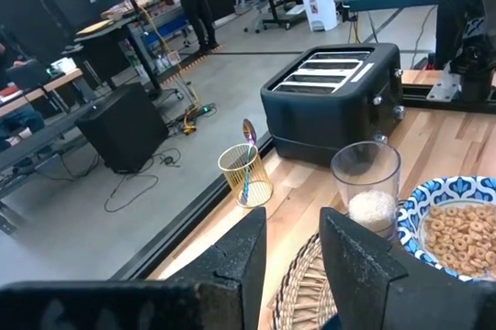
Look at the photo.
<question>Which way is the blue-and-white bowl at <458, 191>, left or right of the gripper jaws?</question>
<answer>right</answer>
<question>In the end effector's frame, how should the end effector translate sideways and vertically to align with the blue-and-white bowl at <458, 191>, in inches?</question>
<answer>10.8 right, 5.0 down</answer>
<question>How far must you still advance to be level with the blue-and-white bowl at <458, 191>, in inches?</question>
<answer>12.0</answer>
